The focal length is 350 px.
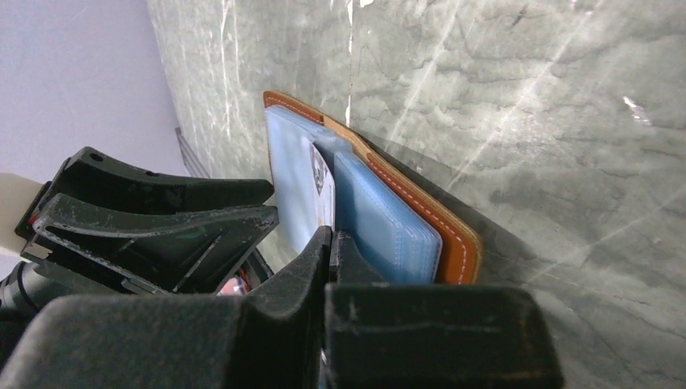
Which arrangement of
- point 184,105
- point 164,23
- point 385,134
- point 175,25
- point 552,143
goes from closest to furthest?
point 552,143
point 385,134
point 175,25
point 164,23
point 184,105

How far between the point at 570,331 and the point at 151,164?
669 mm

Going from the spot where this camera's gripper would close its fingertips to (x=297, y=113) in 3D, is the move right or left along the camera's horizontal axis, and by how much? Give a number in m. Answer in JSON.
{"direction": "left", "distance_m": 0.022}

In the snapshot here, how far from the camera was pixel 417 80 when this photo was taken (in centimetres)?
11.0

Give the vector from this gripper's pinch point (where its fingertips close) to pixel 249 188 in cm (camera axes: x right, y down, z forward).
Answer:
(-6.4, -2.2, 9.8)

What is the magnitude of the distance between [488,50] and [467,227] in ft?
0.17

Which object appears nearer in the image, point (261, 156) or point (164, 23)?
point (261, 156)

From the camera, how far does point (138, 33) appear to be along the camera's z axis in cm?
51.7

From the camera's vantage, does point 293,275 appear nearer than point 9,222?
Yes

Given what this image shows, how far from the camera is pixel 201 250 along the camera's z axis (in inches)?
8.40

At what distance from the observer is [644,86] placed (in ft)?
0.21

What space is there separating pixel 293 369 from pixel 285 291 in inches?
0.98

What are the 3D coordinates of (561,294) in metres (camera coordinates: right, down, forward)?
(0.055, 0.026, 0.090)

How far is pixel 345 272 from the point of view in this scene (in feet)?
0.31

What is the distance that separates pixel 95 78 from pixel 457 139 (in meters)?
0.60

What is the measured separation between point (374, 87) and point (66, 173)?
7.71 inches

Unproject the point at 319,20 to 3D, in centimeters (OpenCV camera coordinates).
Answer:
(-1.2, -7.1, 14.4)

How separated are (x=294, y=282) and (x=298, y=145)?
0.10m

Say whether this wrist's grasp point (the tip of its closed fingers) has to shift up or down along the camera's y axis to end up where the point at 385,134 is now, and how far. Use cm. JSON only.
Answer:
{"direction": "up", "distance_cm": 4.1}

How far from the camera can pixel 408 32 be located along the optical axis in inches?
4.18

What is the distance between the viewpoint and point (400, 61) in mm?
113

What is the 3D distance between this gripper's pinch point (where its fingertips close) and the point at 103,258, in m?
0.13

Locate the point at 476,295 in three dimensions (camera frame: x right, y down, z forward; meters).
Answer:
(0.013, 0.010, 0.034)

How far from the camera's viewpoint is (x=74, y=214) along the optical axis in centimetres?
17.4

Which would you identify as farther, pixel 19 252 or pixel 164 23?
pixel 164 23

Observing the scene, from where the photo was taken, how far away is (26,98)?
0.48 meters

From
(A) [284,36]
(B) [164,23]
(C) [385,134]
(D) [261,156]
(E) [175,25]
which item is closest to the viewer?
(C) [385,134]
